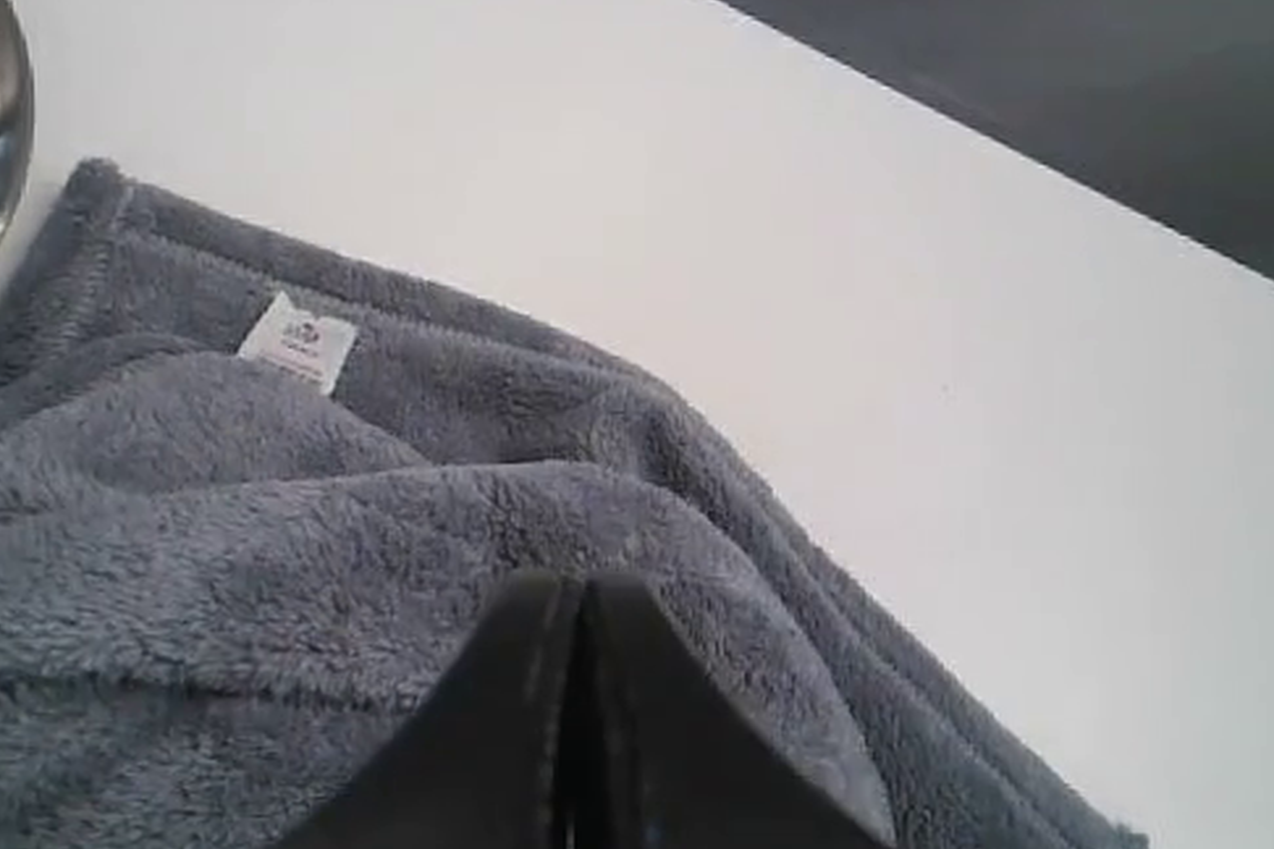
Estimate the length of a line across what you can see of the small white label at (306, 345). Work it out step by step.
Actual size ≈ 2.8 cm
Opposite edges: (256, 322), (344, 362)
Size in the image = √((344 - 256)² + (362 - 322)²) = 97 px
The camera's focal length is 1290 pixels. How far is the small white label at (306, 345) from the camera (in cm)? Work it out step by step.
Distance = focal length · actual size / size in the image = 1290 · 2.8 / 97 = 37.2 cm
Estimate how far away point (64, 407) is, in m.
0.310
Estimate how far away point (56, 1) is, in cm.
42.9
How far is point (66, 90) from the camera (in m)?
0.413
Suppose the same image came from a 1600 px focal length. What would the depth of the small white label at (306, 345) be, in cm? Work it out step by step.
Distance = focal length · actual size / size in the image = 1600 · 2.8 / 97 = 46.2 cm
